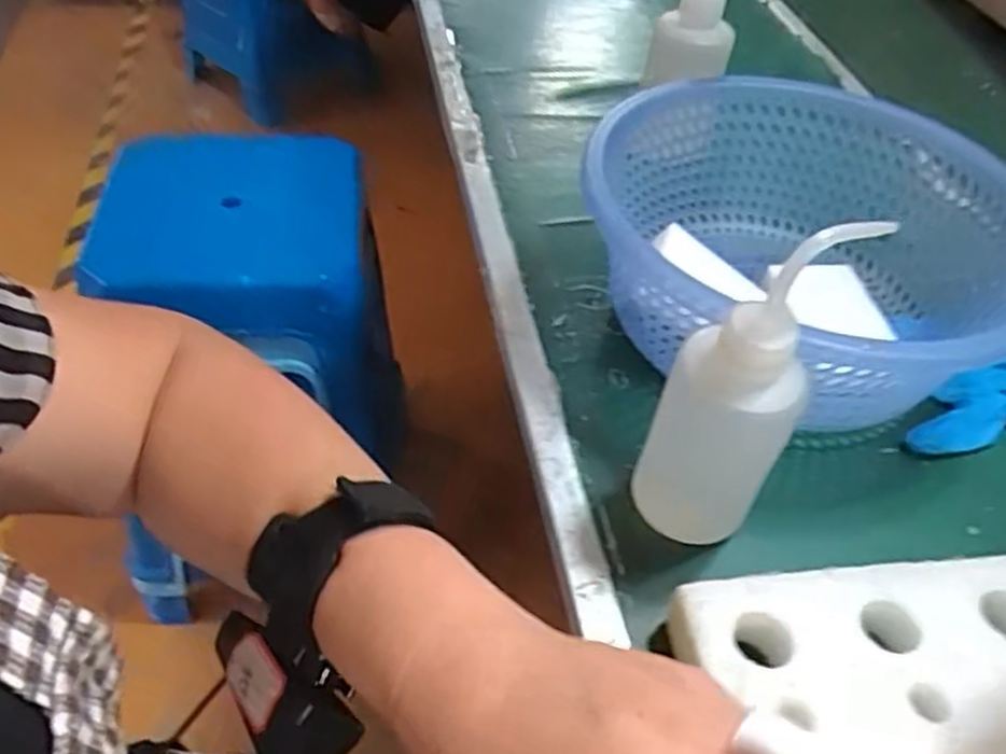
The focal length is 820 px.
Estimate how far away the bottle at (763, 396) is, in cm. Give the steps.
Opposite edges: (840, 224), (676, 542)
Actual span: about 17.0 cm
Span in the image = sqrt((840 - 676)^2 + (542 - 224)^2) = 358 px
Depth = focal length * actual span / span in the image = 820 * 17.0 / 358 = 38.9 cm
